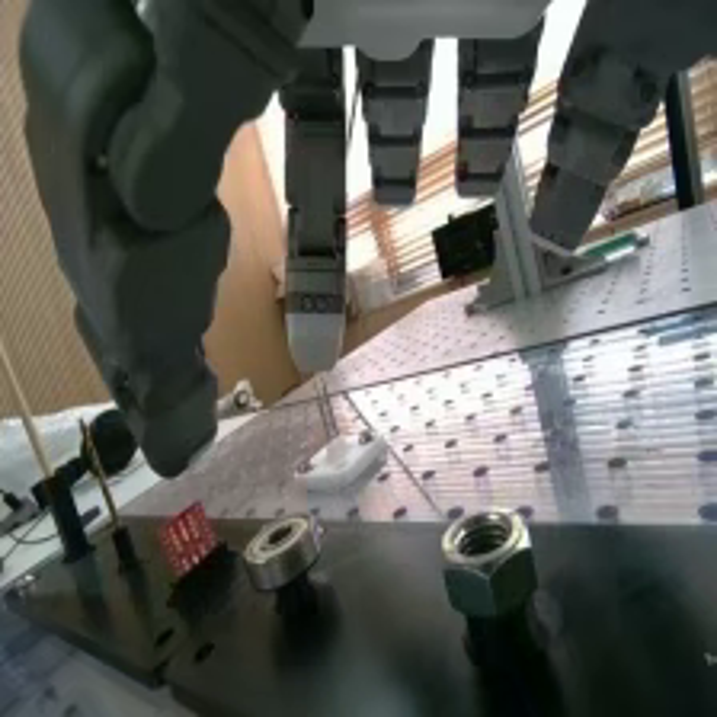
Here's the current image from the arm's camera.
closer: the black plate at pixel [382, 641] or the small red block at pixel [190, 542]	the black plate
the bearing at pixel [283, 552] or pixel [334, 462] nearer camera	the bearing at pixel [283, 552]
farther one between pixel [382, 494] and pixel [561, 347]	pixel [561, 347]
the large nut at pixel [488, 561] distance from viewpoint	3 inches
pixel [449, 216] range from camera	100 inches
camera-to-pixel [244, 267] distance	128 inches
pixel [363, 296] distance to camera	124 inches
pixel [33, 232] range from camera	86 inches
